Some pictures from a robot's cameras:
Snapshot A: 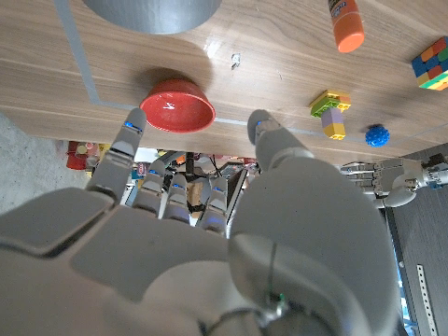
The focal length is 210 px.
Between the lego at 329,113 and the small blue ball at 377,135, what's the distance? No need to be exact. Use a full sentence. The direct distance between the lego at 329,113 and the small blue ball at 377,135 works out to 277mm.
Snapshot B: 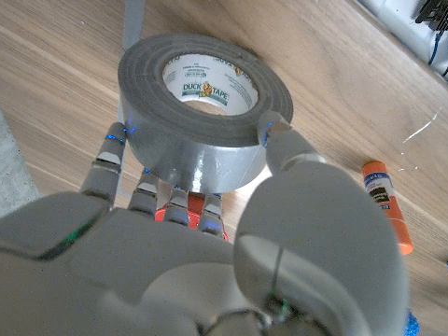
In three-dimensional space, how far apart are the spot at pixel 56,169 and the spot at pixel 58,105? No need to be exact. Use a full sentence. Measured in 3D, the distance from the spot at pixel 56,169 to the spot at pixel 58,105 is 221mm.
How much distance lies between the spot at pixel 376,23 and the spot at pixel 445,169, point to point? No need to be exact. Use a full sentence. The spot at pixel 445,169 lies at a distance from the spot at pixel 376,23 of about 197mm.
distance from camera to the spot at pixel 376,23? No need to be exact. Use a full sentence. The distance between the lens and the spot at pixel 376,23 is 182mm.
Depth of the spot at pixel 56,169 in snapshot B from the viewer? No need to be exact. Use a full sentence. The spot at pixel 56,169 in snapshot B is at a depth of 481mm.
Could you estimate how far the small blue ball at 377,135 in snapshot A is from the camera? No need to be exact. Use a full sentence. From the lens, the small blue ball at 377,135 in snapshot A is about 664mm away.
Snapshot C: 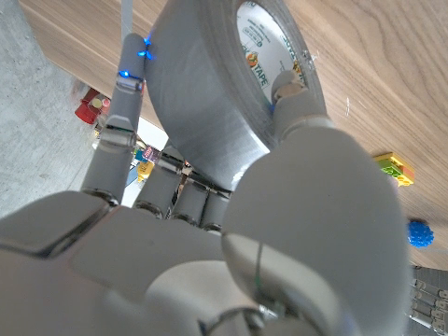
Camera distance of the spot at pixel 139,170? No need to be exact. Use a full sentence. The camera is separated from the spot at pixel 139,170 by 1299mm.
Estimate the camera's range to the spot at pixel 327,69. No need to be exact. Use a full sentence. The spot at pixel 327,69 lies at roughly 307mm from the camera.
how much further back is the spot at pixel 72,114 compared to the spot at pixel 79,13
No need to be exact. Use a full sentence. The depth of the spot at pixel 72,114 exceeds that of the spot at pixel 79,13 by 507mm.
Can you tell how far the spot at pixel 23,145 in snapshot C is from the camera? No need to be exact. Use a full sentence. Looking through the camera, the spot at pixel 23,145 in snapshot C is about 668mm away.
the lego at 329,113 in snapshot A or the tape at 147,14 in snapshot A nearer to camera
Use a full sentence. Weighing the lego at 329,113 in snapshot A against the tape at 147,14 in snapshot A for camera distance, the nearer is the tape.
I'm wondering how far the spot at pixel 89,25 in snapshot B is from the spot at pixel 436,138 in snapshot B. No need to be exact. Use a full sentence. A straight line from the spot at pixel 436,138 in snapshot B to the spot at pixel 89,25 in snapshot B would be 405mm long.
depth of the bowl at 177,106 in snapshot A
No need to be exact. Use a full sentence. The depth of the bowl at 177,106 in snapshot A is 485mm.
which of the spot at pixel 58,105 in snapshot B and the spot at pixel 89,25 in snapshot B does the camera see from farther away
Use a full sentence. Measured from the camera, the farther of the spot at pixel 58,105 in snapshot B and the spot at pixel 89,25 in snapshot B is the spot at pixel 58,105 in snapshot B.
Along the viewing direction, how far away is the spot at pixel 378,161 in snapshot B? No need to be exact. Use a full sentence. From where the picture was taken, the spot at pixel 378,161 in snapshot B is about 272mm away.
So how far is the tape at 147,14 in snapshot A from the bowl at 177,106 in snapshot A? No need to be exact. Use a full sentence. The bowl at 177,106 in snapshot A lies at a distance from the tape at 147,14 in snapshot A of about 332mm.
